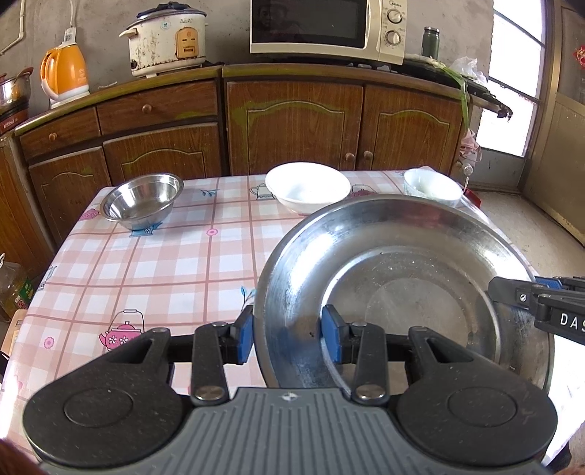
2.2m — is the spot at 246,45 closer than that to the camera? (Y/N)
Y

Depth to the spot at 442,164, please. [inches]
31.9in

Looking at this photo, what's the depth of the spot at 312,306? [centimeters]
17.1cm

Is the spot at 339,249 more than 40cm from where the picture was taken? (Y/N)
N

